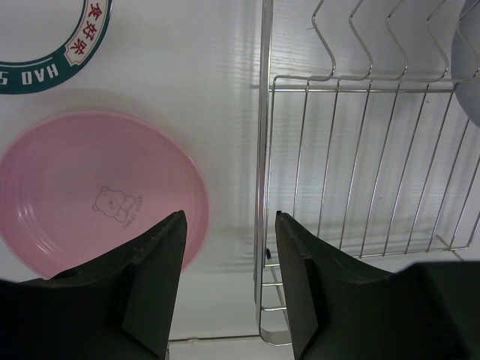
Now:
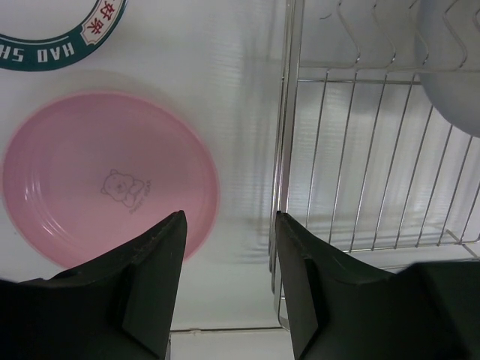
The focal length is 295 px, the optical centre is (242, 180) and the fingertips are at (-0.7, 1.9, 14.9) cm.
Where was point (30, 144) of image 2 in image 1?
[19, 165]
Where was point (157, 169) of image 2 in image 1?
[147, 184]
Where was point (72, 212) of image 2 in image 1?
[65, 230]
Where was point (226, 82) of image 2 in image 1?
[214, 95]
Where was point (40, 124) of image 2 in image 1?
[28, 145]
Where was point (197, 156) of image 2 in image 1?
[186, 171]
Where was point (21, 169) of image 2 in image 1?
[12, 190]
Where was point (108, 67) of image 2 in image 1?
[94, 85]
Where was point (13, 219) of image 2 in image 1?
[5, 239]
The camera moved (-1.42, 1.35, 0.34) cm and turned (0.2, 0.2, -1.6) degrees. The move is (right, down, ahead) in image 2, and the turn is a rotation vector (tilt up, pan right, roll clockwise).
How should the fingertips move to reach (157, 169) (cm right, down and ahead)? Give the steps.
Match in image 1: (147, 184)
Lens distortion: small
With the camera's turn undone = (147, 184) rotated by (-0.2, -0.2, 1.6) degrees = (146, 182)
Parallax in y = 182 - 169 = 13 px
Pixels from centre = 182 - 180 = 2 px
Depth = (focal length * move down - pixels from centre * move ahead) / parallax = (295 * 1.35 - 2 * 0.34) / 13 = (398.25 - 0.68) / 13 = 397.57 / 13 = 30.6 cm
Right of the camera = (x - centre x) * depth / focal length = (157 - 242) * 30.6 / 295 = -8.8 cm
Down from the camera = (y - centre y) * depth / focal length = (169 - 180) * 30.6 / 295 = -1.1 cm
Offset = (right, down, depth) - fingertips = (-8.8, -1.1, 30.6) - (-0.7, 1.9, 14.9) = (-8.1, -3.0, 15.7) cm
Would the fingertips close on that exact spot? no
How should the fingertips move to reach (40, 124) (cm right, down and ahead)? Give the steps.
Match in image 1: (28, 145)
Lens distortion: small
With the camera's turn undone = (28, 145) rotated by (-0.2, -0.2, 1.6) degrees = (28, 140)
Parallax in y = 140 - 124 = 16 px
Pixels from centre = 140 - 180 = -40 px
Depth = (focal length * move down - pixels from centre * move ahead) / parallax = (295 * 1.35 - (-40) * 0.34) / 16 = (398.25 - (-13.6)) / 16 = 411.85 / 16 = 25.7 cm
Right of the camera ~ -17.9 cm
Down from the camera ~ -5.0 cm
Offset = (right, down, depth) - fingertips = (-17.9, -5.0, 25.7) - (-0.7, 1.9, 14.9) = (-17.2, -6.9, 10.8) cm
Would the fingertips close on that exact spot? no
